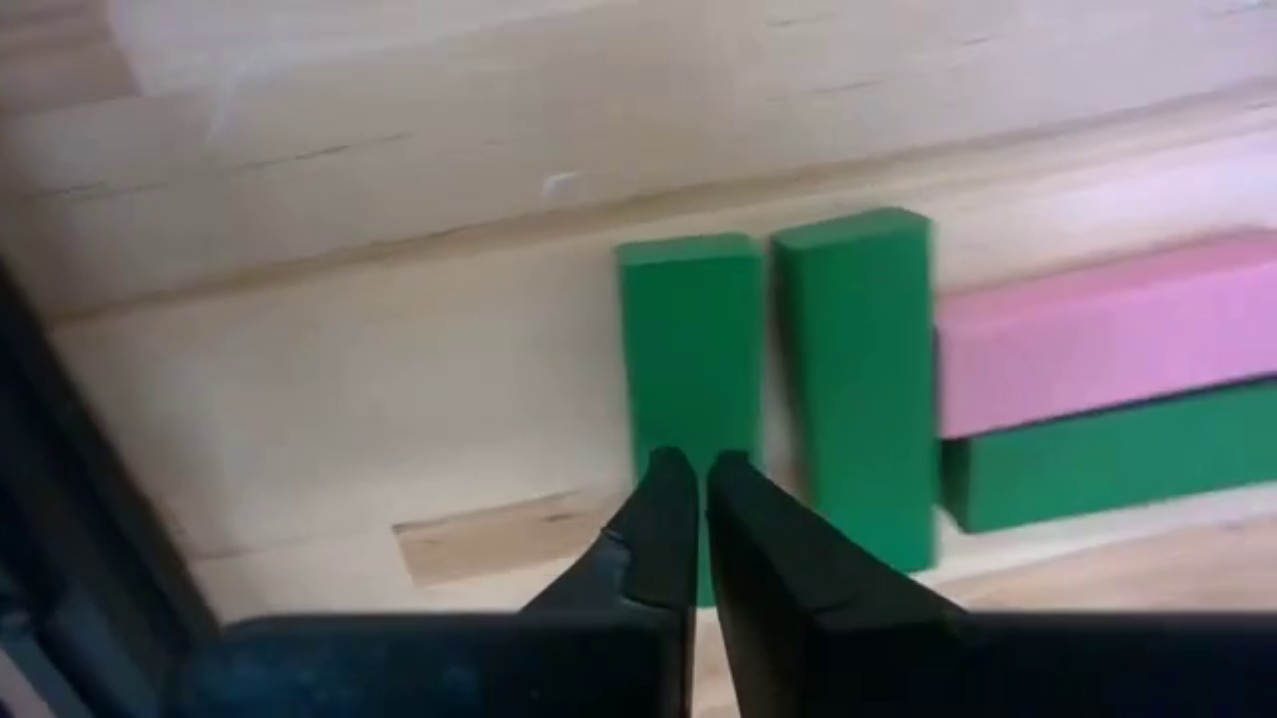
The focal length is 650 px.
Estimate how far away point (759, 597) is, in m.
0.072
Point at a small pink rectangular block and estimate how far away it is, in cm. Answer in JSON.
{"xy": [1142, 328], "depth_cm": 11.4}
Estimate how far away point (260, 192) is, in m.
0.107
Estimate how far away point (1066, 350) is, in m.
0.115
